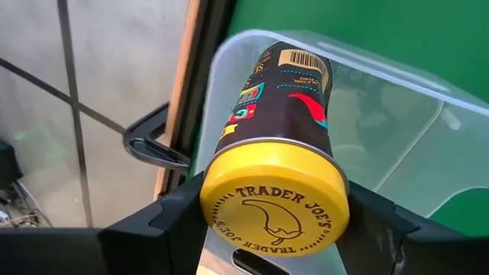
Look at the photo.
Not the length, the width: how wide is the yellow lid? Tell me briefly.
roughly 0.043 m
